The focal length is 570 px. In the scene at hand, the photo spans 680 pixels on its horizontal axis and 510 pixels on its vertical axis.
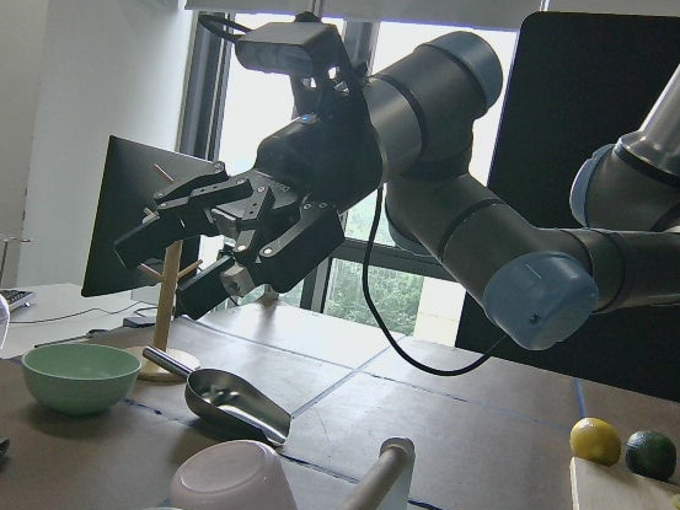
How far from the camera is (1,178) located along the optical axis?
230.3cm

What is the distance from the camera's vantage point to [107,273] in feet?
3.815

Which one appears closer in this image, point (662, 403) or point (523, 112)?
point (662, 403)

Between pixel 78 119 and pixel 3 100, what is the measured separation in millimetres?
280

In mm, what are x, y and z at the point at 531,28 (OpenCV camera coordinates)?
(763, -900, 2298)

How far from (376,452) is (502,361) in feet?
2.336

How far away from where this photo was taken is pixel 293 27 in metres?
0.368

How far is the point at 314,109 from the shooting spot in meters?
0.394

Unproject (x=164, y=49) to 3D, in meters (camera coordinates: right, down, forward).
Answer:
(-0.869, -1.015, 2.865)

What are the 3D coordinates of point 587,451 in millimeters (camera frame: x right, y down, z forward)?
(337, 269, 770)

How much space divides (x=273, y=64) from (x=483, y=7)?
238.4 centimetres

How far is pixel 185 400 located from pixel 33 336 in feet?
2.047

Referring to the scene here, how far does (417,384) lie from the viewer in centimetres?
104.1

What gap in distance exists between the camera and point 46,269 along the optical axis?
2437 mm

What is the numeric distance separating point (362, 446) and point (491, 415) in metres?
0.307

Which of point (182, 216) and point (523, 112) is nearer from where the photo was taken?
point (182, 216)

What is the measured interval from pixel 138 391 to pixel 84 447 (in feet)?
0.585

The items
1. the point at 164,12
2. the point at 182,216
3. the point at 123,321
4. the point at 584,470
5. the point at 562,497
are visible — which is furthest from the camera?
the point at 164,12

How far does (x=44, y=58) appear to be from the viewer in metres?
2.236

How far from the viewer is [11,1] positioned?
2.239 m

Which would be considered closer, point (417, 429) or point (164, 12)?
point (417, 429)

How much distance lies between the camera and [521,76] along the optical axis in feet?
7.580

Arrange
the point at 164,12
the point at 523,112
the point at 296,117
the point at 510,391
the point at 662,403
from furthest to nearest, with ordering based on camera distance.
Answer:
the point at 164,12
the point at 523,112
the point at 662,403
the point at 510,391
the point at 296,117
